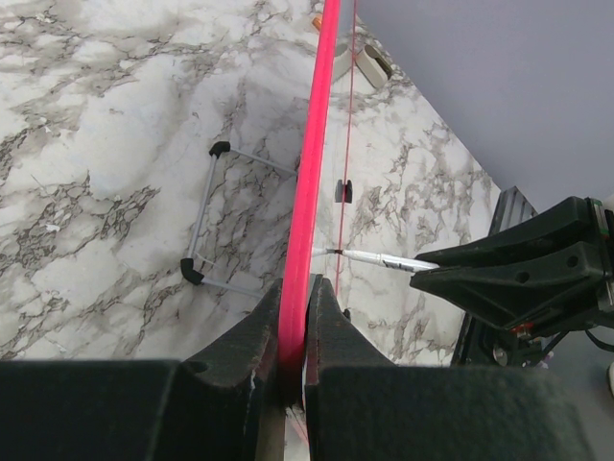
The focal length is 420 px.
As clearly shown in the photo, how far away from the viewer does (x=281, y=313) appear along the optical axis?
0.101m

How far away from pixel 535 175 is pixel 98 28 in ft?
2.493

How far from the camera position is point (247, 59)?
1.695ft

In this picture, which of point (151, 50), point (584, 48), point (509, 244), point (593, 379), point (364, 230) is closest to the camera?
point (509, 244)

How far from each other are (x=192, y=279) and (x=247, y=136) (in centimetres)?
18.4

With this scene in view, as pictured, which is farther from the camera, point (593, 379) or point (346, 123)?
point (593, 379)

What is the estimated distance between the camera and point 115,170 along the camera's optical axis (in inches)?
14.14

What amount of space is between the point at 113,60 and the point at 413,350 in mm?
442

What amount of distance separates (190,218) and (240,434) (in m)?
0.342

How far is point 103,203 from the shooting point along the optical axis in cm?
34.1

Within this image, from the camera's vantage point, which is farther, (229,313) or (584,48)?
(584,48)

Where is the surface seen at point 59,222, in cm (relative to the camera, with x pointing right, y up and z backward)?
(-18.6, 0.6, -31.7)

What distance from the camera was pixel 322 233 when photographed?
468 millimetres

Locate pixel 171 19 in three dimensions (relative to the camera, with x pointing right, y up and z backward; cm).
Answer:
(-15.2, 23.6, -46.8)

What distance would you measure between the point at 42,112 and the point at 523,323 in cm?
41.3

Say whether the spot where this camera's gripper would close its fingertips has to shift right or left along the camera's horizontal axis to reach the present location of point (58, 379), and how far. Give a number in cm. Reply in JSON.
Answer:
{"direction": "left", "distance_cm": 1.8}

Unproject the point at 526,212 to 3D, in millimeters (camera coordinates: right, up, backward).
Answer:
(435, 35, -805)

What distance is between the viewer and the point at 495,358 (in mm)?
550

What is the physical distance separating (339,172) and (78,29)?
31.1 cm

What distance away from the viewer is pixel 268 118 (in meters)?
0.496

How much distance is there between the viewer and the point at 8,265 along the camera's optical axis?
0.941ft

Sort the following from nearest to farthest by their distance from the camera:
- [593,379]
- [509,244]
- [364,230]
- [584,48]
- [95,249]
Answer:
[509,244]
[95,249]
[364,230]
[584,48]
[593,379]

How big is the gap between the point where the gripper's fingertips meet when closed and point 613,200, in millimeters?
235

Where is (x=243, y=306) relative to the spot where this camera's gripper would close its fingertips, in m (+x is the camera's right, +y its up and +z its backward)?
(-0.055, -0.049, -0.228)

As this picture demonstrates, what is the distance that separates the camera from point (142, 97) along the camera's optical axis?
405 mm

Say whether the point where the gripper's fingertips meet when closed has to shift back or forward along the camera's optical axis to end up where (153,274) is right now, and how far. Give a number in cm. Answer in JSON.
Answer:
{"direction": "forward", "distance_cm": 19.3}

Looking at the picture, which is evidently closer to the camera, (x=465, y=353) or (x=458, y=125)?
(x=465, y=353)
